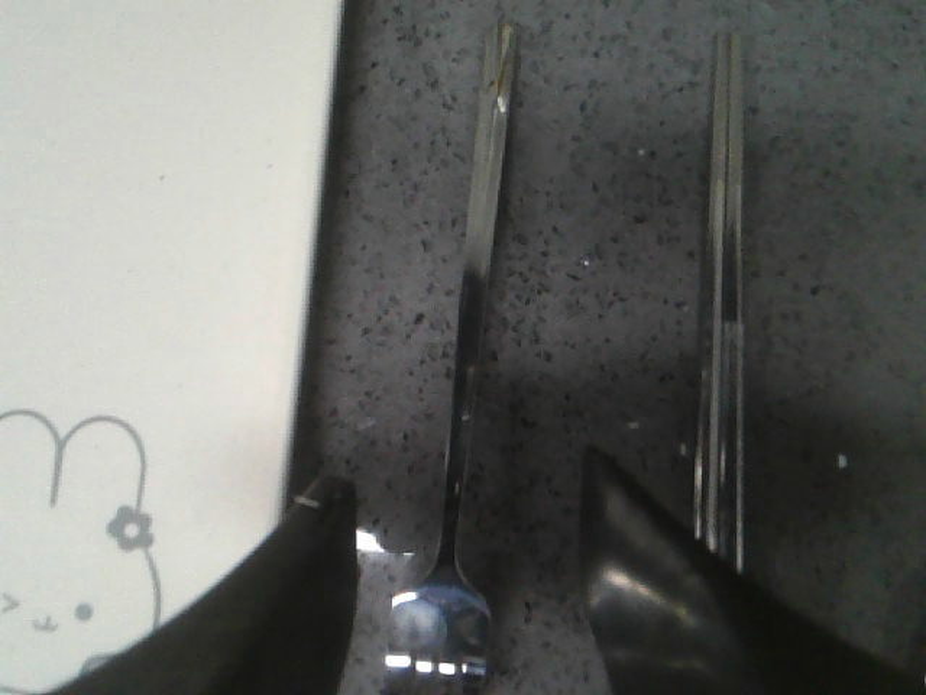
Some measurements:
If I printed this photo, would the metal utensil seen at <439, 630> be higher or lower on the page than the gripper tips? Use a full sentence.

In the photo, the metal utensil seen at <439, 630> appears lower than the gripper tips.

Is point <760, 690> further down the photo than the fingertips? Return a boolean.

True.

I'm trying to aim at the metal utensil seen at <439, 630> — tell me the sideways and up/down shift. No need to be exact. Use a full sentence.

To aim the arm at the metal utensil seen at <439, 630>, jog it 8 millimetres left and 59 millimetres down.

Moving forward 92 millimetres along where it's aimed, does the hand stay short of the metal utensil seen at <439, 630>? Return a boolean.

false

